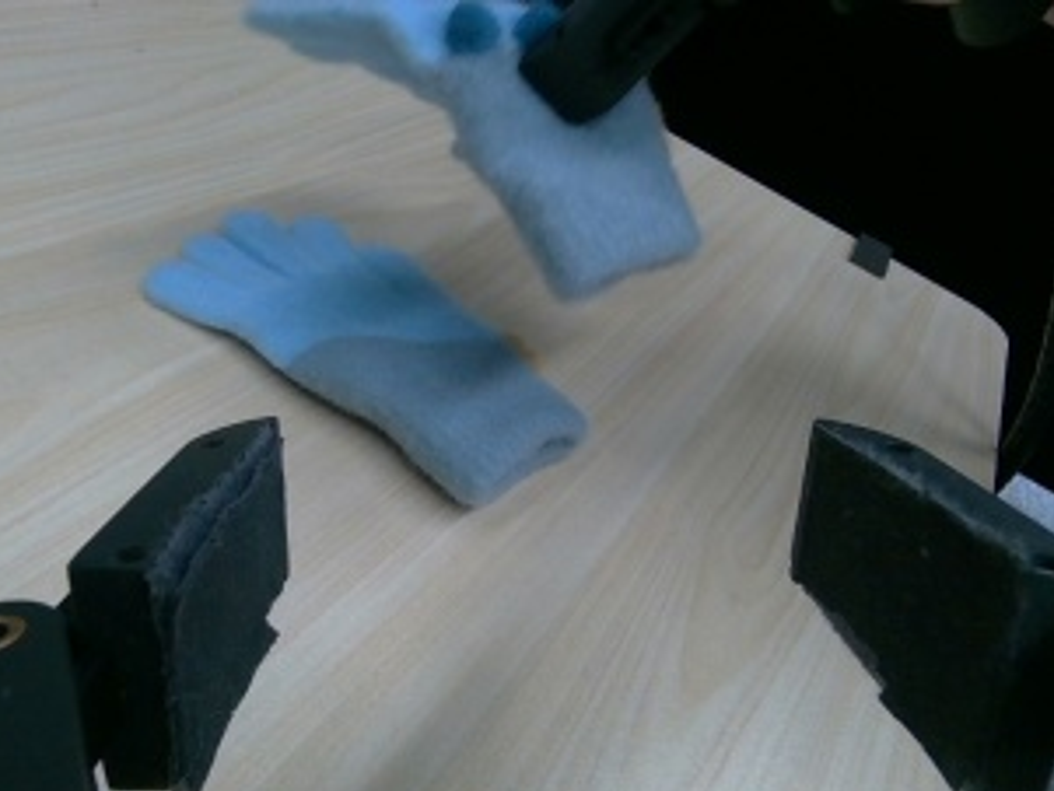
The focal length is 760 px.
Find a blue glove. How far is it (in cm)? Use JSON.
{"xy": [330, 302], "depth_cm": 23.2}
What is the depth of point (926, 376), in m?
0.34
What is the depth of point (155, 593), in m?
0.07
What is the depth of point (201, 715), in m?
0.07
